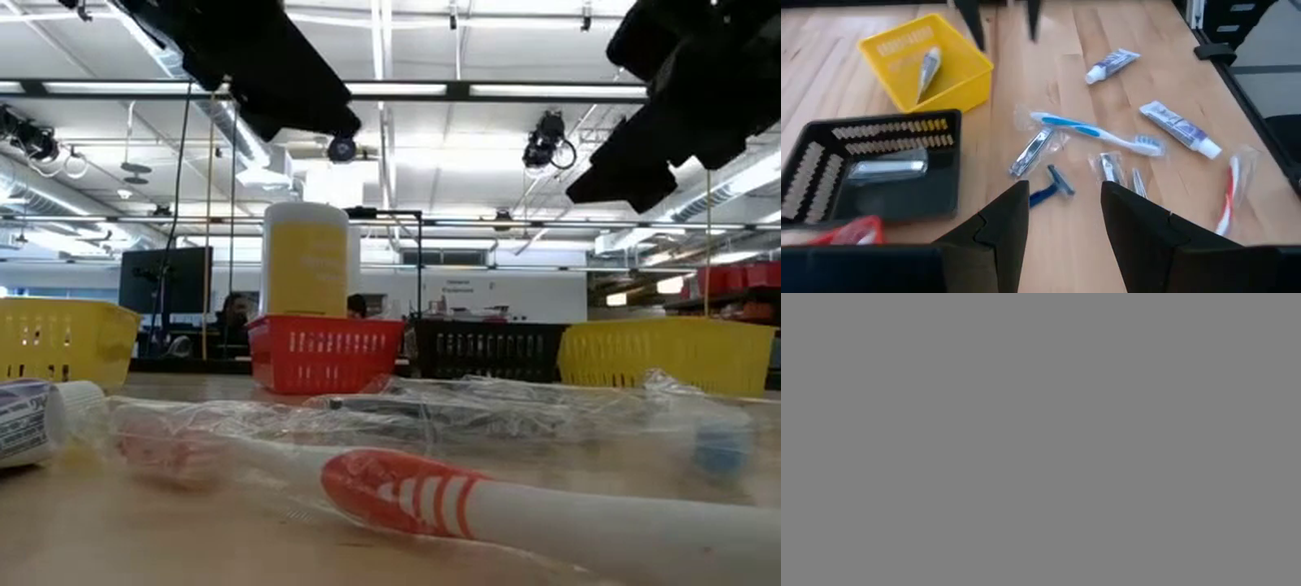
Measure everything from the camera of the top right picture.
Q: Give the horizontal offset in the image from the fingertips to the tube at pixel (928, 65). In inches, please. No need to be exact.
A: left by 6
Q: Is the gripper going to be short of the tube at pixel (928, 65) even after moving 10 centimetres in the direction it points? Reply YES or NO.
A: YES
